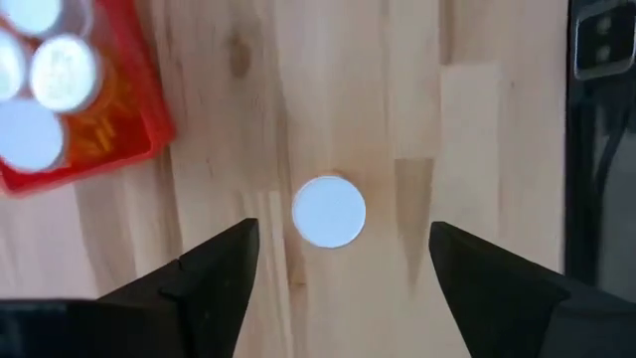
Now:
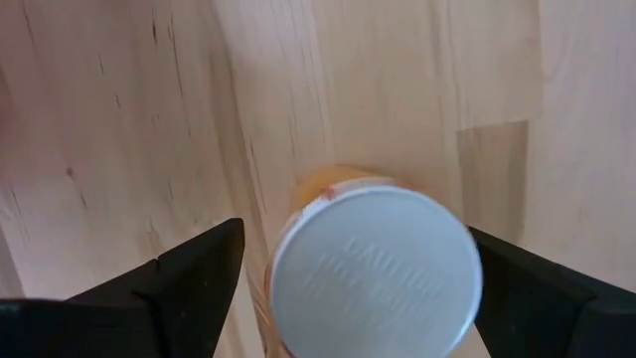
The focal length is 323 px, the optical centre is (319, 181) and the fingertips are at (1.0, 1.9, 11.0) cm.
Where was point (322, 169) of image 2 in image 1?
[325, 171]
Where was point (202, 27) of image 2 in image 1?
[276, 101]
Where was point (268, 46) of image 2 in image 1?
[304, 111]
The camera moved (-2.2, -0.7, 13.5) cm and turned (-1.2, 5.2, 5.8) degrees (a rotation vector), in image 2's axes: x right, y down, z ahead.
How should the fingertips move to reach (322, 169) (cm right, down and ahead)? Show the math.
Same point in image 1: (325, 171)
Lens distortion: small
Without the rotation = (325, 171) rotated by (1.2, -5.2, -5.8) degrees = (294, 165)
Disparity in x = 294 - 322 = -28 px
Pixels from centre = 294 - 319 = -25 px
Depth = (focal length * move right - pixels from centre * move ahead) / disparity = (323 * (-2.2) - (-25) * 13.5) / (-28) = (-710.6 - (-337.5)) / (-28) = -373.1 / (-28) = 13.3 cm
Right of the camera = (x - centre x) * depth / focal length = (322 - 319) * 13.3 / 323 = 0.1 cm
Down from the camera = (y - centre y) * depth / focal length = (169 - 181) * 13.3 / 323 = -0.5 cm
Offset = (right, down, depth) - fingertips = (0.1, -0.5, 13.3) - (1.0, 1.9, 11.0) = (-0.9, -2.4, 2.3) cm
Would the fingertips close on that exact spot? no
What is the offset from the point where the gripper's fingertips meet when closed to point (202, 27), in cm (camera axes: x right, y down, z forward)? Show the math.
Same point in image 1: (276, 101)
Lens distortion: small
Without the rotation = (276, 101) rotated by (1.2, -5.2, -5.8) degrees = (237, 99)
Disparity in y = 99 - 27 = 72 px
Pixels from centre = 99 - 181 = -82 px
Depth = (focal length * move down - pixels from centre * move ahead) / disparity = (323 * (-0.7) - (-82) * 13.5) / 72 = (-226.1 - (-1107)) / 72 = 880.9 / 72 = 12.2 cm
Right of the camera = (x - centre x) * depth / focal length = (202 - 319) * 12.2 / 323 = -4.4 cm
Down from the camera = (y - centre y) * depth / focal length = (27 - 181) * 12.2 / 323 = -5.8 cm
Offset = (right, down, depth) - fingertips = (-4.4, -5.8, 12.2) - (1.0, 1.9, 11.0) = (-5.4, -7.7, 1.2) cm
Would the fingertips close on that exact spot? no
